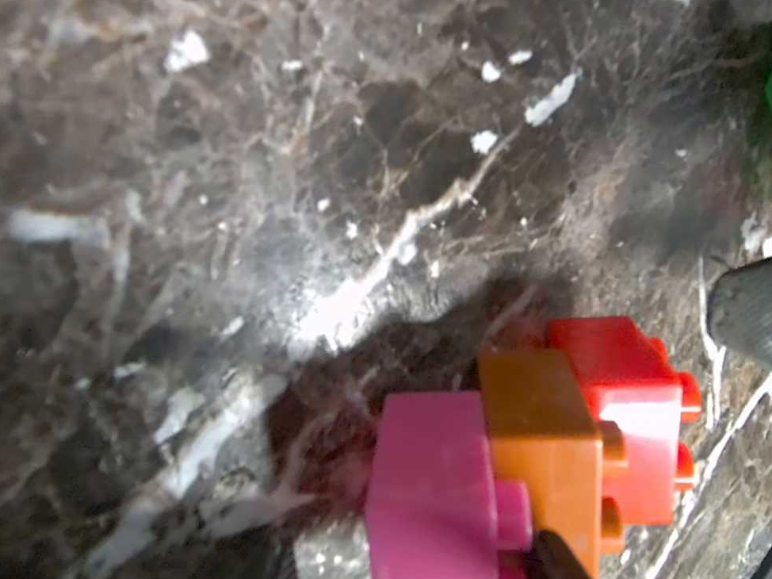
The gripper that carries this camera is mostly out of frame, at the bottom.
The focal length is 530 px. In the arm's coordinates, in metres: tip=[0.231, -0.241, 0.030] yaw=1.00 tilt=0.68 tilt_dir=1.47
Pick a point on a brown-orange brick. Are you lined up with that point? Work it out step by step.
Brown-orange brick: pixel (540, 434)
Going straight down, the gripper lands at: (402, 554)
Offset right in the image ≈ 0.019 m
Offset up in the image ≈ 0.022 m
Image right, in the arm's axes = (cos(yaw), sin(yaw)) = (cos(1.00), sin(1.00)) = (0.540, 0.841)
Image up, in the arm's axes = (-sin(yaw), cos(yaw)) = (-0.841, 0.540)
Move = offset right · image right + offset up · image up = 0.019 · (0.540, 0.841) + 0.022 · (-0.841, 0.540) = (-0.008, 0.028) m
Target = tip + move = (0.231, -0.241) + (-0.008, 0.028) = (0.223, -0.213) m
Distance to move = √((-0.008)² + 0.028²) = 0.029 m
Lined up (within 0.02 m)? 0.029 ≥ 0.02, so no
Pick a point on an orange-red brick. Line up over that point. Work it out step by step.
Orange-red brick: pixel (625, 400)
Going straight down, the gripper lands at: (402, 554)
Offset right in the image ≈ 0.045 m
Offset up in the image ≈ 0.021 m
Image right, in the arm's axes = (cos(yaw), sin(yaw)) = (cos(1.00), sin(1.00)) = (0.540, 0.841)
Image up, in the arm's axes = (-sin(yaw), cos(yaw)) = (-0.841, 0.540)
Move = offset right · image right + offset up · image up = 0.045 · (0.540, 0.841) + 0.021 · (-0.841, 0.540) = (0.007, 0.049) m
Target = tip + move = (0.231, -0.241) + (0.007, 0.049) = (0.238, -0.192) m
Distance to move = √(0.007² + 0.049²) = 0.049 m
Lined up to begin with (within 0.02 m)? 0.049 ≥ 0.02, so no
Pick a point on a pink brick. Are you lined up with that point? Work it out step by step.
Pink brick: pixel (434, 533)
Going straight down, the gripper lands at: (402, 554)
Offset right in the image ≈ -0.004 m
Offset up in the image ≈ 0.014 m
Image right, in the arm's axes = (cos(yaw), sin(yaw)) = (cos(1.00), sin(1.00)) = (0.540, 0.841)
Image up, in the arm's axes = (-sin(yaw), cos(yaw)) = (-0.841, 0.540)
Move = offset right · image right + offset up · image up = -0.004 · (0.540, 0.841) + 0.014 · (-0.841, 0.540) = (-0.014, 0.004) m
Target = tip + move = (0.231, -0.241) + (-0.014, 0.004) = (0.217, -0.237) m
Distance to move = √((-0.014)² + 0.004²) = 0.015 m
Lined up (within 0.02 m)? 0.015 < 0.02, so yes
